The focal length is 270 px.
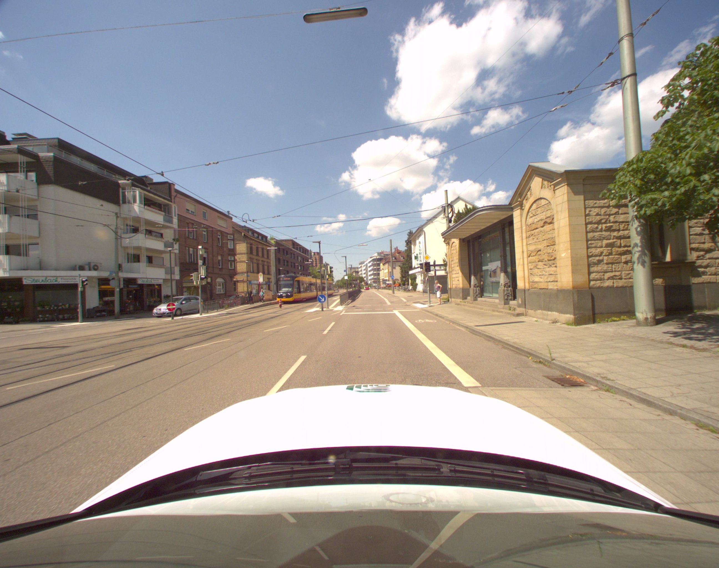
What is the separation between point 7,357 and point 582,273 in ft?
56.1

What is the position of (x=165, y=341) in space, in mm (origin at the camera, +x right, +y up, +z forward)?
(-7000, -2057, 9444)

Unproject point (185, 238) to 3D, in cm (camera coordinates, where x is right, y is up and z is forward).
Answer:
(-2296, 556, 3452)

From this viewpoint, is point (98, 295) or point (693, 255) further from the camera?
point (98, 295)

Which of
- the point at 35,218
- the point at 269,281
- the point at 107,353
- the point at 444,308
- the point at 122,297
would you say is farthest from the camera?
the point at 269,281

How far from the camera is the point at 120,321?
19664 mm

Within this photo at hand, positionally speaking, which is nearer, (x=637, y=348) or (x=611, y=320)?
(x=637, y=348)

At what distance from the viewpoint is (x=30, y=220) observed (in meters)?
19.4

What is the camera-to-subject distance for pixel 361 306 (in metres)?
21.3

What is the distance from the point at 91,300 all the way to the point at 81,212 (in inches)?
281

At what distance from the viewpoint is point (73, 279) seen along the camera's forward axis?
20269mm

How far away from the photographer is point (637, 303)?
23.3 ft

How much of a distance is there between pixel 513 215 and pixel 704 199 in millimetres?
6508

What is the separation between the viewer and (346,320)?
12.4 meters

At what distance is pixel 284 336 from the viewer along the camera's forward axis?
8.88 m

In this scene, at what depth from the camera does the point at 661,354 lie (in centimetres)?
486

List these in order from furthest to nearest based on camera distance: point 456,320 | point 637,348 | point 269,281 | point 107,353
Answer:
1. point 269,281
2. point 456,320
3. point 107,353
4. point 637,348

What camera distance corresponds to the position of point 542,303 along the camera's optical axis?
30.5 ft

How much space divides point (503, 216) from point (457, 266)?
6.64 m

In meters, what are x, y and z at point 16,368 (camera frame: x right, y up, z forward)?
(-8.37, -2.05, 6.47)

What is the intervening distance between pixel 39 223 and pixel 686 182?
33.5m

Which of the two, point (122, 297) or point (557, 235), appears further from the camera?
point (122, 297)

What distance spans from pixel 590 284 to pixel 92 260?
3304cm
